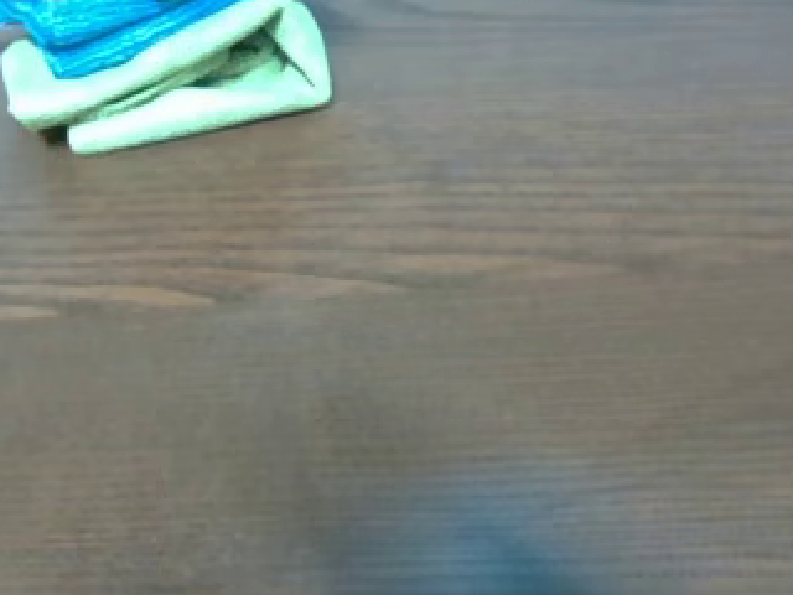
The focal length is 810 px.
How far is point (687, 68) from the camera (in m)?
0.408
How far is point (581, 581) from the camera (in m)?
0.231
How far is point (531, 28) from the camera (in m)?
0.443
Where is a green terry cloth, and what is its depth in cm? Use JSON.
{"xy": [229, 75], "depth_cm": 39.1}
